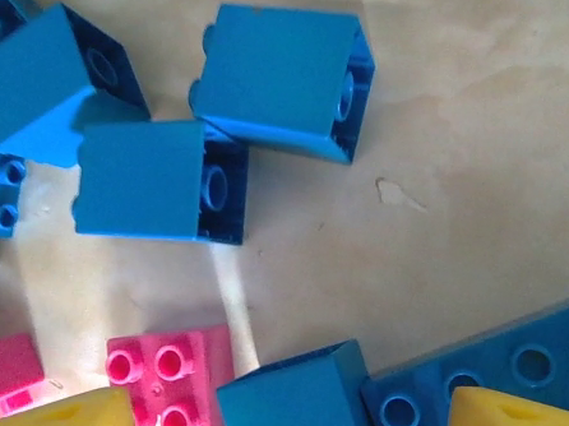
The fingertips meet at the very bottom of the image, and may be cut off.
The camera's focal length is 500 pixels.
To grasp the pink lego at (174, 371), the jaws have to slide left.
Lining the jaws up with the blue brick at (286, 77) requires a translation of 0 inches left and 2 inches up.
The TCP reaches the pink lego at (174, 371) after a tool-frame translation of 1 inch left, 1 inch down and 1 inch forward.
